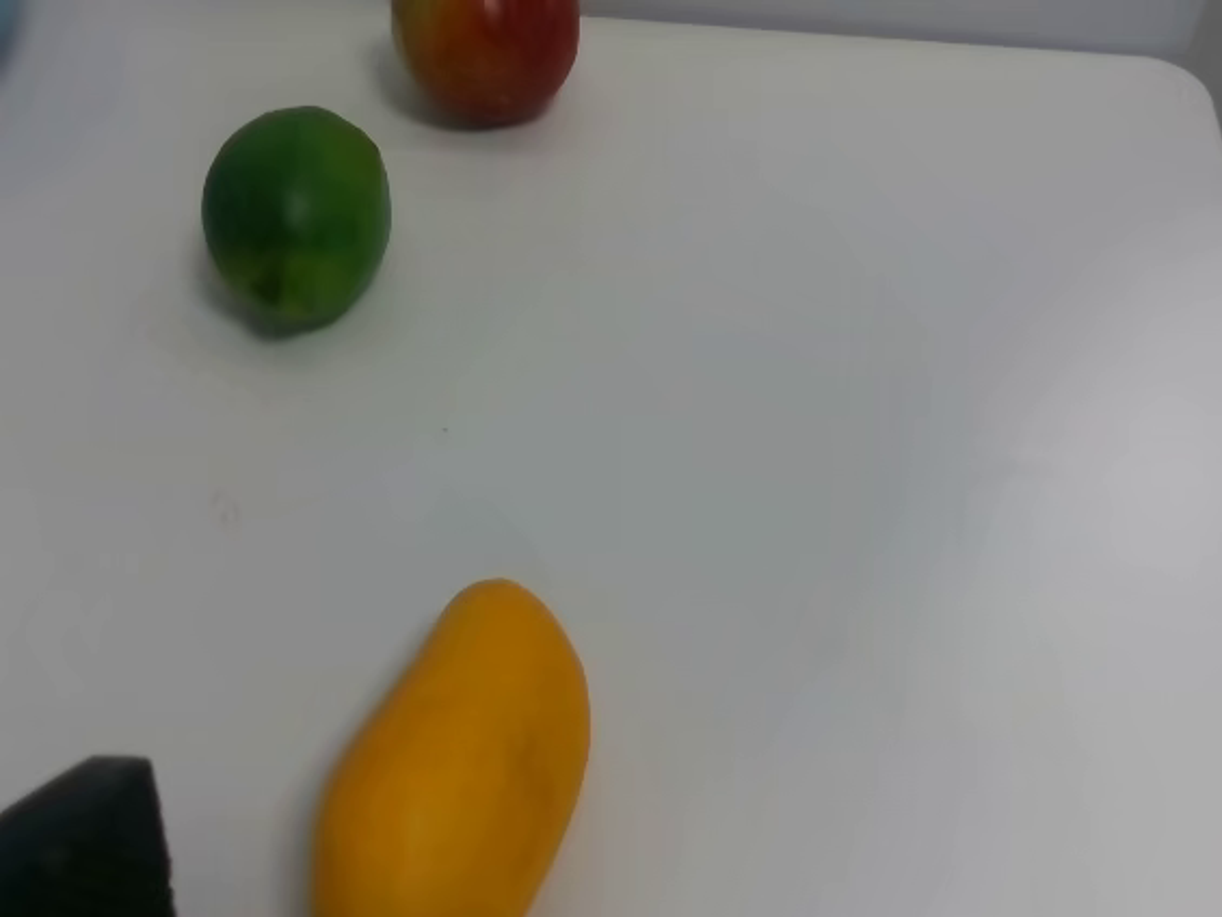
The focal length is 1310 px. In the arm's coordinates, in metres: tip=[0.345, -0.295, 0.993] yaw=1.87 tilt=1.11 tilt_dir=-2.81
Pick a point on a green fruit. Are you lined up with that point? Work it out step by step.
Green fruit: pixel (295, 195)
Spot straight below the gripper: below the picture
Error right in the picture ≈ -0.137 m
Error up in the picture ≈ 0.324 m
Picture right, in the arm's axes = (cos(yaw), sin(yaw)) = (cos(1.87), sin(1.87)) = (-0.295, 0.956)
Picture up, in the arm's axes = (-sin(yaw), cos(yaw)) = (-0.956, -0.295)
Move = error right × picture right + error up × picture up = -0.137 × (-0.295, 0.956) + 0.324 × (-0.956, -0.295) = (-0.269, -0.227) m
Target = tip + move = (0.345, -0.295) + (-0.269, -0.227) = (0.076, -0.522) m
Length of the move = √((-0.269)² + (-0.227)²) = 0.352 m
Lined up (within 0.02 m)? 0.352 ≥ 0.02, so no
